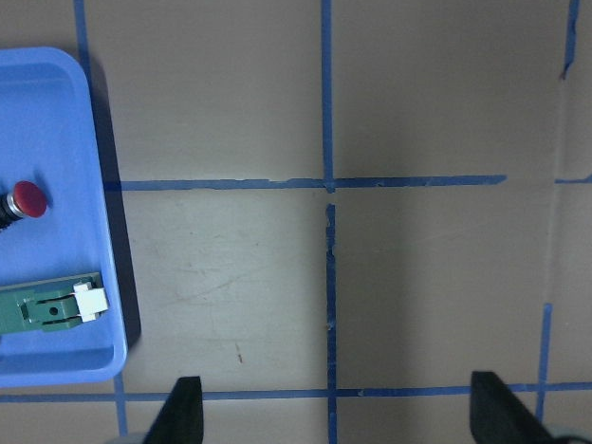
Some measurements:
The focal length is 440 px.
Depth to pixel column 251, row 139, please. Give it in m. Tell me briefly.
Close to 0.455 metres.
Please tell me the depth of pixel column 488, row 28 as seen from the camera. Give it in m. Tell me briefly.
Around 0.428 metres.
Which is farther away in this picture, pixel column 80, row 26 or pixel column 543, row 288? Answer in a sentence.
My answer is pixel column 543, row 288.
